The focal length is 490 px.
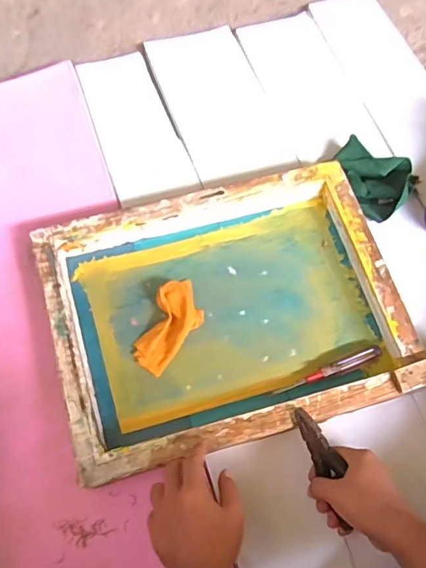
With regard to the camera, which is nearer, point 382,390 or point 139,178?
point 382,390

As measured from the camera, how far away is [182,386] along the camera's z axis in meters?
0.644

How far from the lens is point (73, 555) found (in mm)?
555

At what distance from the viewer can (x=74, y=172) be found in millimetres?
806

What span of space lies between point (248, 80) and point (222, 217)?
0.290 meters

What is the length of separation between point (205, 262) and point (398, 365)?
0.304m

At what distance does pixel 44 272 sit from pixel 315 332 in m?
0.377

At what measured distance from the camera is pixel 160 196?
780 millimetres

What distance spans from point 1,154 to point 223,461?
582 mm

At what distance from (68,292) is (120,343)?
0.098 meters

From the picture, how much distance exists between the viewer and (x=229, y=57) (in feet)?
2.924

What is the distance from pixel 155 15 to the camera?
94.0 cm

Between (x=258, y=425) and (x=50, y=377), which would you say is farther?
(x=50, y=377)

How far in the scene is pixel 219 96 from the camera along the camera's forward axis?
33.98 inches

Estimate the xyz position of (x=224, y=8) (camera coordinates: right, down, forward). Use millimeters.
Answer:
(23, -487, 955)

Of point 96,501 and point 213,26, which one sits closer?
point 96,501

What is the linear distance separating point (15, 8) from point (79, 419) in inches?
29.90

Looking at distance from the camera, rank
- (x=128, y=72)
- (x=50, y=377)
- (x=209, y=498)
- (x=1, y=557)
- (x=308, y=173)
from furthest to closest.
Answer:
1. (x=128, y=72)
2. (x=308, y=173)
3. (x=50, y=377)
4. (x=1, y=557)
5. (x=209, y=498)

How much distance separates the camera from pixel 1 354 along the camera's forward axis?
2.186ft

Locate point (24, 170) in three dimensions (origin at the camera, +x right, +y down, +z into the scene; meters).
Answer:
(-0.291, -0.172, 0.804)

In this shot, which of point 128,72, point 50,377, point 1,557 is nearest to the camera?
point 1,557

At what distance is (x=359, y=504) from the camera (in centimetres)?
48.3

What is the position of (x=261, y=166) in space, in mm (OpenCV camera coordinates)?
(76, -179, 799)
